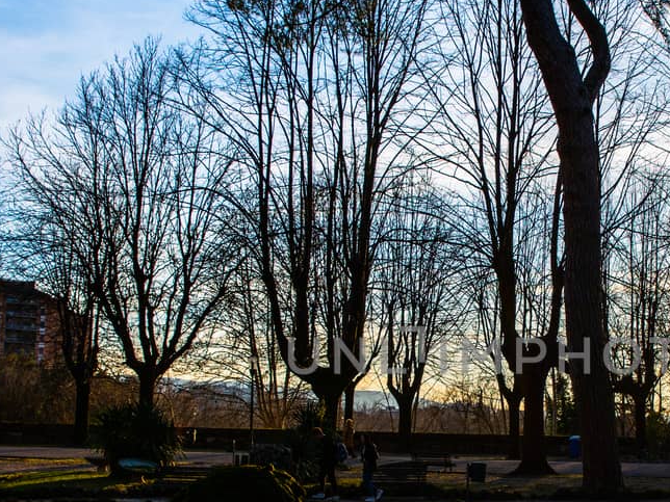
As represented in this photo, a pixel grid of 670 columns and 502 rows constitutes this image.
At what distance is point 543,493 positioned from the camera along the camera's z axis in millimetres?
18314

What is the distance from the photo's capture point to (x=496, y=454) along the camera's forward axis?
41350 millimetres

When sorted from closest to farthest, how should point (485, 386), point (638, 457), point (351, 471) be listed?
1. point (351, 471)
2. point (638, 457)
3. point (485, 386)

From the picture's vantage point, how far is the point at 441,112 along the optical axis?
94.0ft

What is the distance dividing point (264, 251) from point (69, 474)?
9.78 metres

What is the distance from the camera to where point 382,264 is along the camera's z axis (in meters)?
38.3

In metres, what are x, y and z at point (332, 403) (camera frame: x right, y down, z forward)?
(-0.04, 4.10, 27.35)

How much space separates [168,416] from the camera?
924 inches

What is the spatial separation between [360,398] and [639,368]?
35.2 metres

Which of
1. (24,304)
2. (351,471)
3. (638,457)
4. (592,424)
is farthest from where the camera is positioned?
(24,304)

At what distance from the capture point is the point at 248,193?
107ft

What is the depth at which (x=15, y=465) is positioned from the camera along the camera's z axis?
29.6 meters

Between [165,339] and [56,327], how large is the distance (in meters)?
14.3

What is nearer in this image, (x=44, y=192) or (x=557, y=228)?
(x=557, y=228)

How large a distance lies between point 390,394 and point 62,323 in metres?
14.9

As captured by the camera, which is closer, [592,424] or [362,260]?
[592,424]

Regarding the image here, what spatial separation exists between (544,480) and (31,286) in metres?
24.6

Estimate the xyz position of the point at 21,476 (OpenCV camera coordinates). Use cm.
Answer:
(-633, 470, 2202)

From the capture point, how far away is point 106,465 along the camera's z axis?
23.2m

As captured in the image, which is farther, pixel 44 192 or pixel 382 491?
pixel 44 192

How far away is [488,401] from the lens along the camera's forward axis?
195ft

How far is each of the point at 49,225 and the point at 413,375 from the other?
16.2 metres

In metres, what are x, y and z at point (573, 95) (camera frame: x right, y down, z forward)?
(4.04, -2.65, 17.06)
